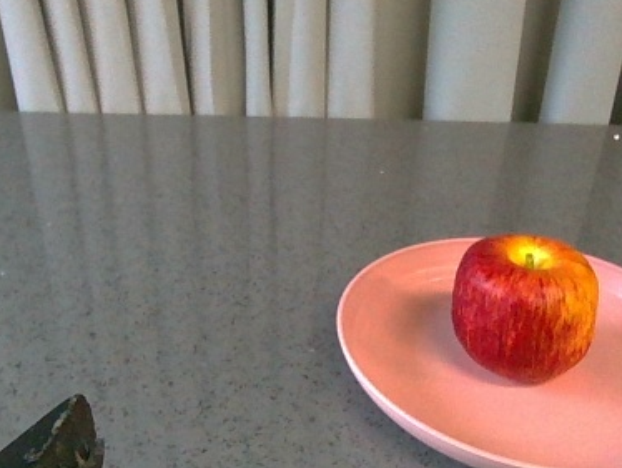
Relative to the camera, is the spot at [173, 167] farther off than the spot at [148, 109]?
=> nope
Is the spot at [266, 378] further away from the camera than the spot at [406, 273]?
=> nope
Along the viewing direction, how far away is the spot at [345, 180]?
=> 58.9 cm
